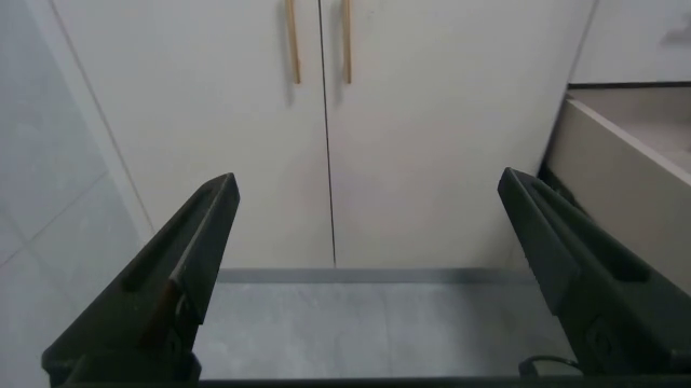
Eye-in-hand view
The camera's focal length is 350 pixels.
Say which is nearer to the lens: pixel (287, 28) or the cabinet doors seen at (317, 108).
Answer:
pixel (287, 28)
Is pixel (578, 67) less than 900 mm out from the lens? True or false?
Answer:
True
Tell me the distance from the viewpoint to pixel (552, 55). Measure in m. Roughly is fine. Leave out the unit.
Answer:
0.56
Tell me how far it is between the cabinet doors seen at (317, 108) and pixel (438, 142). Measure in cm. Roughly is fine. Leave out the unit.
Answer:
23
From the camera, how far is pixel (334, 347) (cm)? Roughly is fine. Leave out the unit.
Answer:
82
